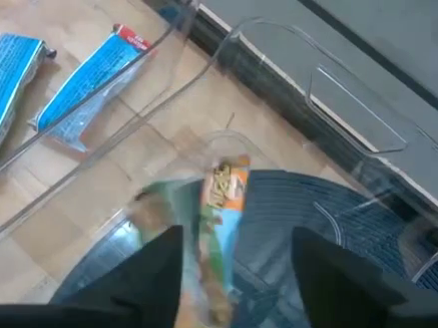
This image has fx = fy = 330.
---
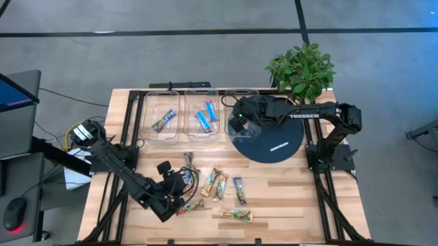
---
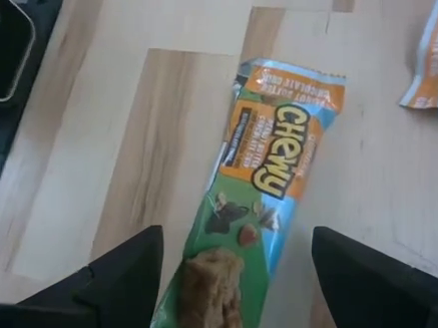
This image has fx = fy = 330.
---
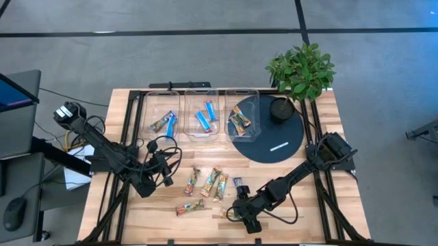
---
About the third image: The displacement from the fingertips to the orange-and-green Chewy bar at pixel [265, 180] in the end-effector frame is 0.009 meters to the right, 0.017 meters up and 0.009 meters forward.
